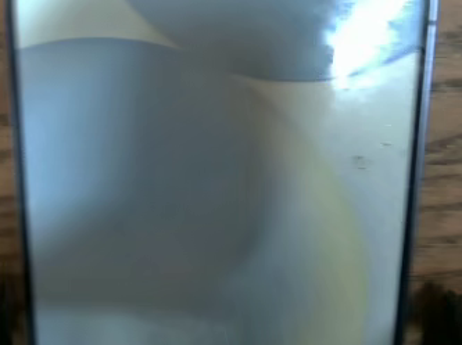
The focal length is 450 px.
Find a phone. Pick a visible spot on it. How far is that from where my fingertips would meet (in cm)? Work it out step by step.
Where the fingertips would meet: pixel (221, 320), depth ≈ 9.5 cm
Phone: pixel (222, 63), depth ≈ 8.5 cm
Forward = object depth - fingertip depth = 8.5 - 9.5 = -1.0 cm
Right of the fingertips ≈ 0.0 cm
Down from the fingertips ≈ -5.2 cm
Total distance = √(forward² + right² + down²) = √((-1.0)² + 0.0² + (-5.2)²) = 5.3 cm
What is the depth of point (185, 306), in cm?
9.5
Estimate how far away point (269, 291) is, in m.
0.093
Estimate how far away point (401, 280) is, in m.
0.094
